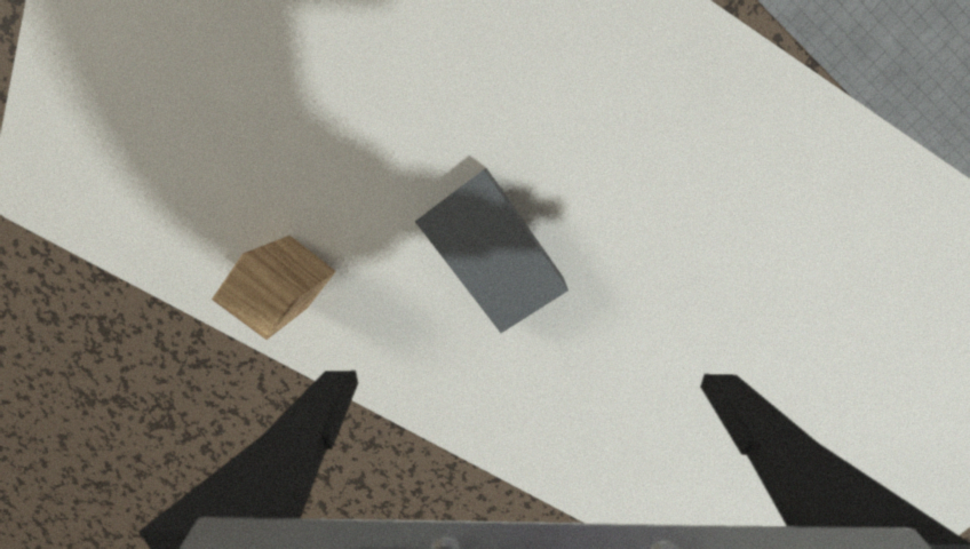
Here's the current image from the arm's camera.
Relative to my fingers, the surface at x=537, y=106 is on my right.
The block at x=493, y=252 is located 3.9 in from the end effector's fingertips.
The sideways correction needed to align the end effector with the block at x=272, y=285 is 4.4 in to the left.
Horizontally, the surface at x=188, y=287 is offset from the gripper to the left.
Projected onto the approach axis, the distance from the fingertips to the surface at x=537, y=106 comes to 5.3 in.
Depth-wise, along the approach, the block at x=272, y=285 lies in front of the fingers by 3.1 in.
